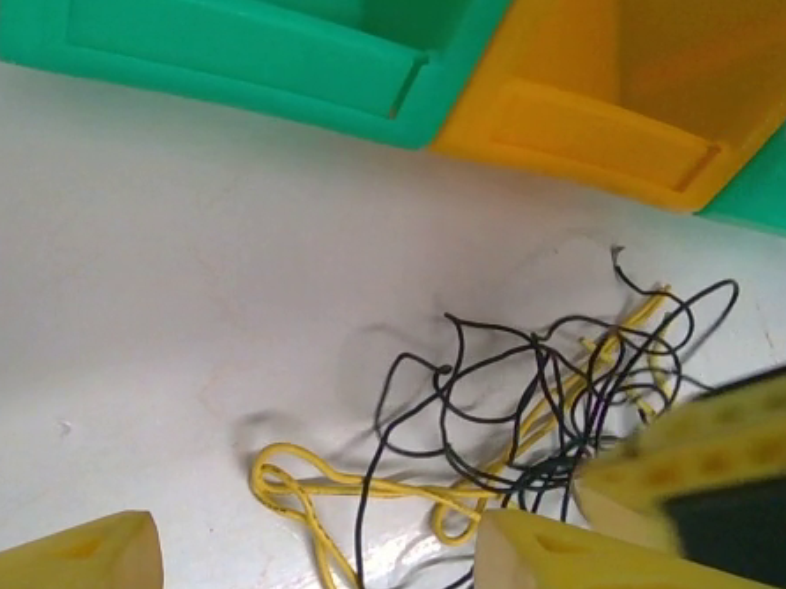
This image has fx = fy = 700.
1. Estimate the gripper-frame move that brings the fingertips to the yellow plastic bin located at column 663, row 37. Answer in cm.
Right: 13.6 cm, then up: 4.4 cm, then forward: 21.4 cm.
